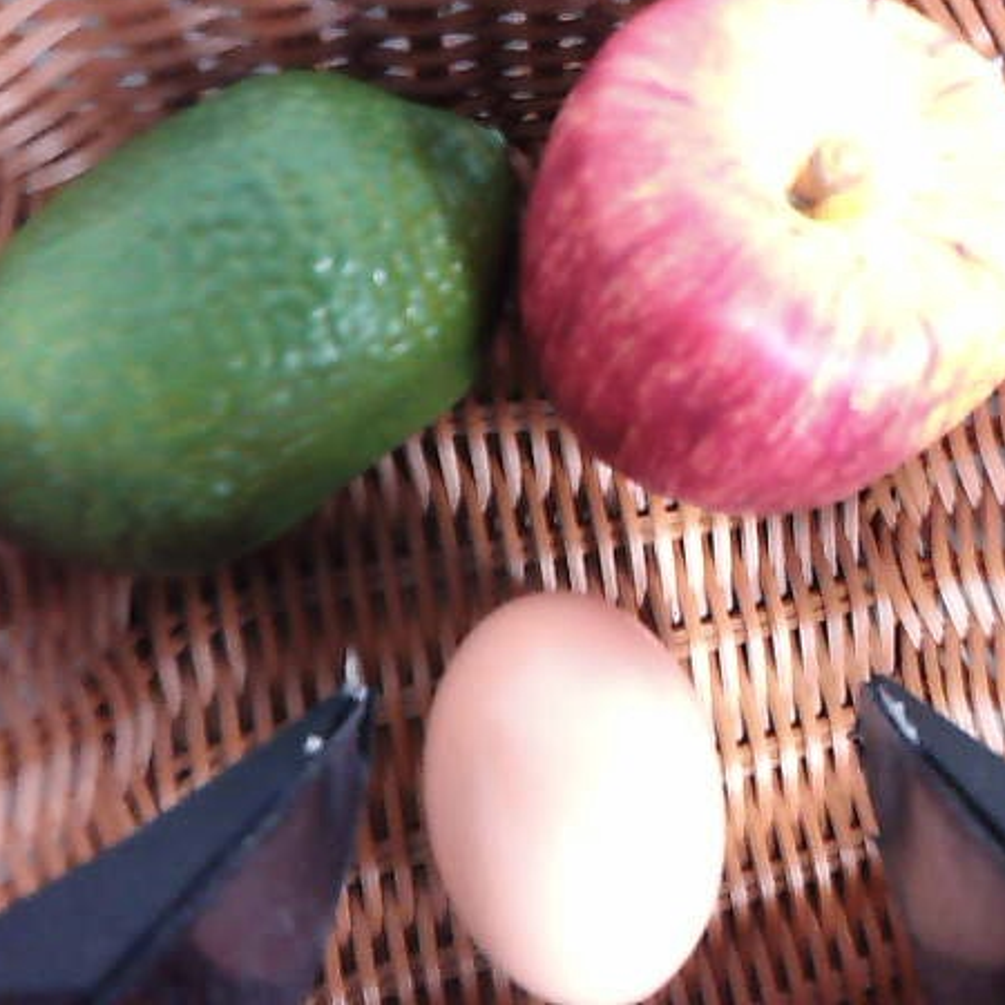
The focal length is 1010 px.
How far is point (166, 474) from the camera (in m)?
0.121
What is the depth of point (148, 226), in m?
0.116
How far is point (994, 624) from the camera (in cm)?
17.1
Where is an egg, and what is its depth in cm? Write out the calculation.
Pixel: (570, 782)
Edges: (423, 799), (722, 799)
Apparent span = 722 - 423 = 299 px
Physical span ~ 4.4 cm
Depth = focal length * physical span / apparent span = 1010 * 4.4 / 299 = 14.9 cm
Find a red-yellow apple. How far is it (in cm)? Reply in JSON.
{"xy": [789, 224], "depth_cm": 11.5}
